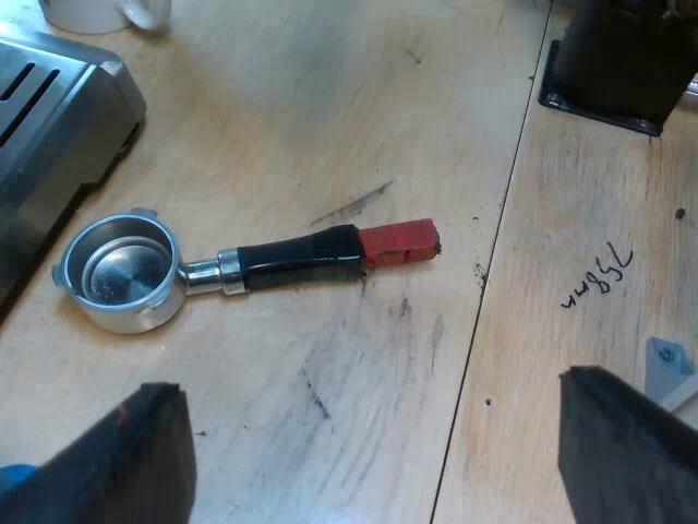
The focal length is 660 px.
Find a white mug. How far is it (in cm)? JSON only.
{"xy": [103, 19], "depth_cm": 48.9}
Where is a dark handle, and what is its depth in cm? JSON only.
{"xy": [331, 253], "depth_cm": 37.8}
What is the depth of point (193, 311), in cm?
37.9
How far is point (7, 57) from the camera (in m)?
0.39
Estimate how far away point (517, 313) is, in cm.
40.0
